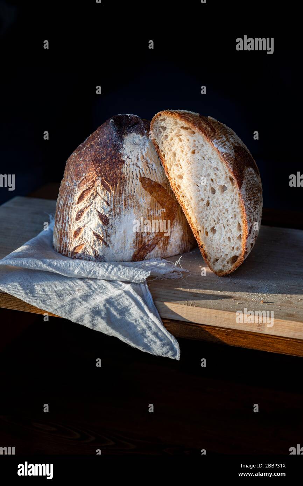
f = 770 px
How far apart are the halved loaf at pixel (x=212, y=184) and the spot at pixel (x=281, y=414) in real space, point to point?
around 31.5 centimeters
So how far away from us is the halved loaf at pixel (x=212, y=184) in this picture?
around 95.7 centimeters
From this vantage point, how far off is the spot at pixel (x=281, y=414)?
around 100.9 centimeters
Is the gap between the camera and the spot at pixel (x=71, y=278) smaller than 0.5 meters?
no
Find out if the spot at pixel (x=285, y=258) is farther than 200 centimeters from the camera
no
